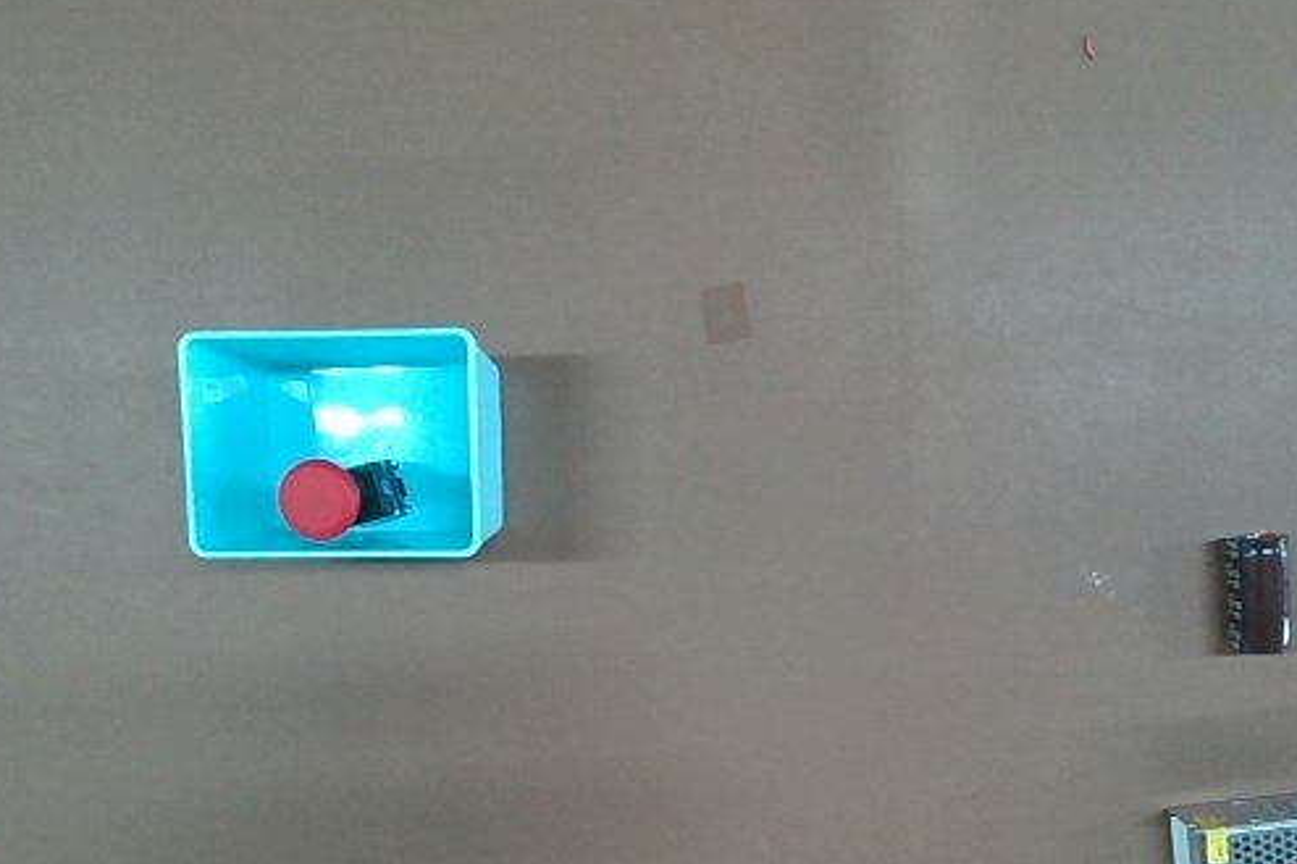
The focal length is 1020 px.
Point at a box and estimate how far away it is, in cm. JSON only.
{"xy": [342, 395], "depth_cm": 55.5}
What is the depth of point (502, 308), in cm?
54.6
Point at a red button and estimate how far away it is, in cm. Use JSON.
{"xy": [318, 500], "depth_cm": 47.5}
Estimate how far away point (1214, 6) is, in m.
0.52
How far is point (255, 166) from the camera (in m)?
0.54
